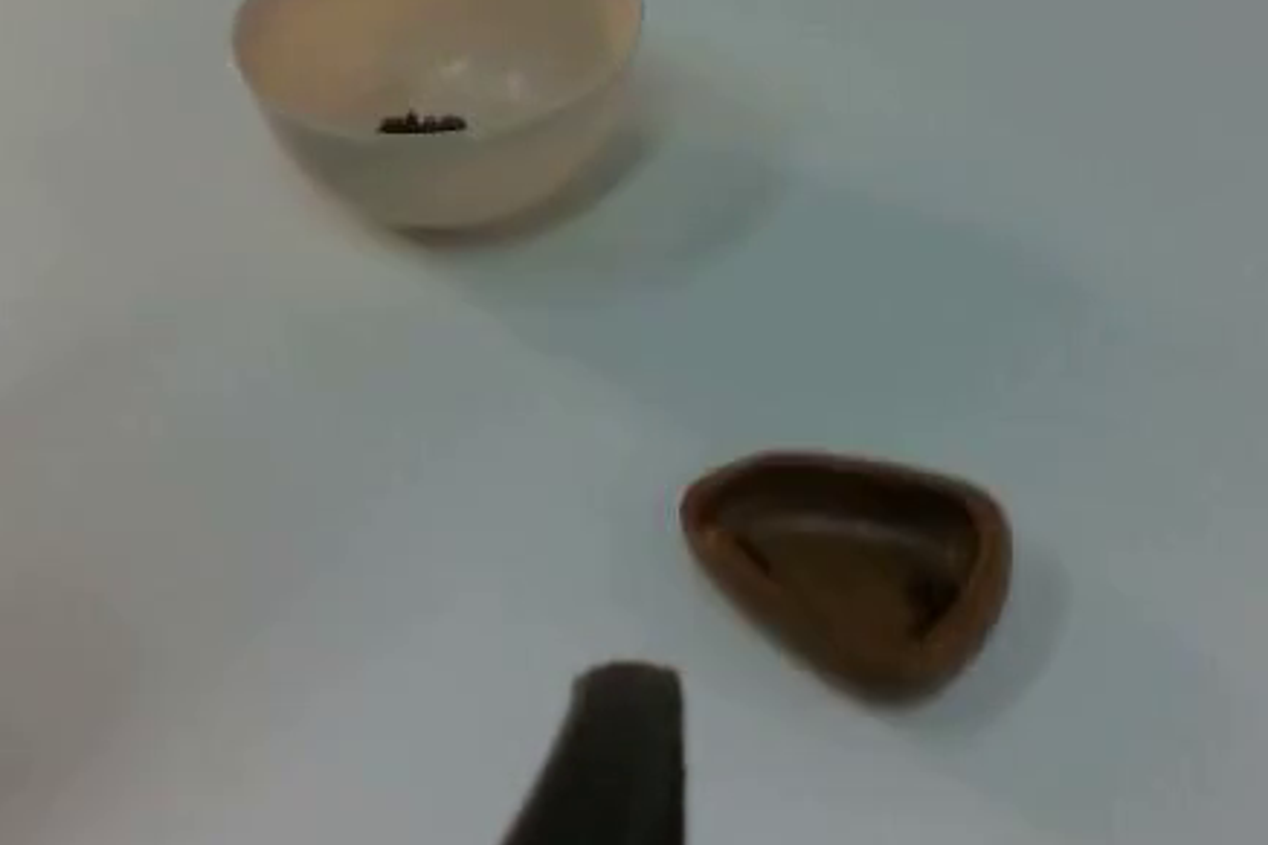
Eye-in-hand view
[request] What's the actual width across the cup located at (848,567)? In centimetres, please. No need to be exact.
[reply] About 9 centimetres, judging by the image.
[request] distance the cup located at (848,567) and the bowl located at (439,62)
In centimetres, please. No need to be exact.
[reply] Just about 28 centimetres.
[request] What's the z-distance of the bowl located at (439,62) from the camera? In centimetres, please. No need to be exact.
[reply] Depth: 68 centimetres.
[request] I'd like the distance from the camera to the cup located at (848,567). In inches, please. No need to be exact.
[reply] I'd estimate 20 inches.
